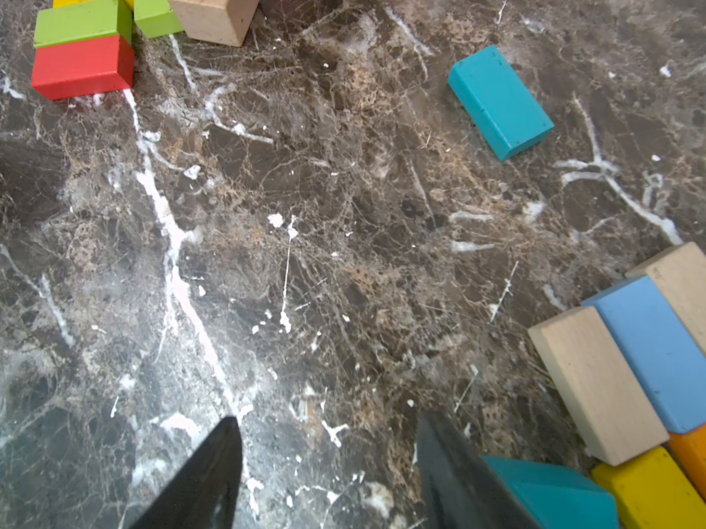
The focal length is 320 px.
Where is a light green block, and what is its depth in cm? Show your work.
Location: (97, 18)
Edges: (36, 24), (131, 18)
Span in the image = √((131 - 36)² + (24 - 18)²) = 95 px
Physical span ≈ 6.4 cm
Distance from the camera = focal length · physical span / span in the image = 320 · 6.4 / 95 = 21.6 cm
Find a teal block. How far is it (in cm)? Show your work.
Location: (511, 119)
Edges: (469, 56), (529, 147)
Span in the image = √((529 - 469)² + (147 - 56)²) = 109 px
Physical span ≈ 6.2 cm
Distance from the camera = focal length · physical span / span in the image = 320 · 6.2 / 109 = 18.2 cm
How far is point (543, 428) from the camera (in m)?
0.160
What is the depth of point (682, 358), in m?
0.149
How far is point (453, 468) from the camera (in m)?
0.072
